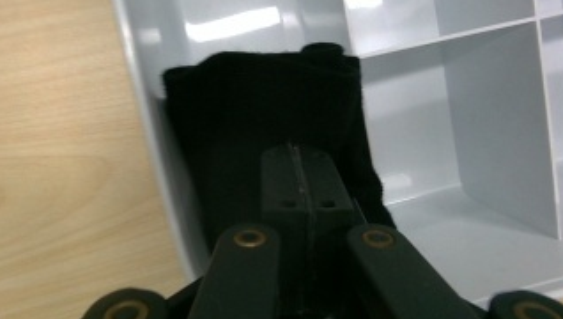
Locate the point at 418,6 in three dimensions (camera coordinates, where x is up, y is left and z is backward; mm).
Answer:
(69, -61, -176)

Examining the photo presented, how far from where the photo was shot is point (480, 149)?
172mm

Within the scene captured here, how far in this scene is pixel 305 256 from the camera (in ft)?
0.266

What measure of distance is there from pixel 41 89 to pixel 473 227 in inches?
7.44

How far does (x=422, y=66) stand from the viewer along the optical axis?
18.0cm

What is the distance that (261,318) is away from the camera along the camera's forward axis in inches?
2.11

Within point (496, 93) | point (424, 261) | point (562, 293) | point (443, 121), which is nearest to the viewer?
point (424, 261)

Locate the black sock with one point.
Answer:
[269, 133]

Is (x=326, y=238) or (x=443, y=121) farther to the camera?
(x=443, y=121)

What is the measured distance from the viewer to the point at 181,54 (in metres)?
0.157

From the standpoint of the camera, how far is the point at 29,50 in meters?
0.153

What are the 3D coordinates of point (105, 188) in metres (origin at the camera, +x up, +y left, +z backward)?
(-0.013, 0.079, -0.167)

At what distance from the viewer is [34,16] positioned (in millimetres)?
151

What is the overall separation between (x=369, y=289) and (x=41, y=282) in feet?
0.547

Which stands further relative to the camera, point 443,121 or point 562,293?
point 443,121

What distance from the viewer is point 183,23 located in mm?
160

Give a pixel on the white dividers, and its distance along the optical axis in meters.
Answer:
(491,117), 0.159 meters

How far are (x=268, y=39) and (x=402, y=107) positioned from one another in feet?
0.228

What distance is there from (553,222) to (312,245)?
0.359 feet
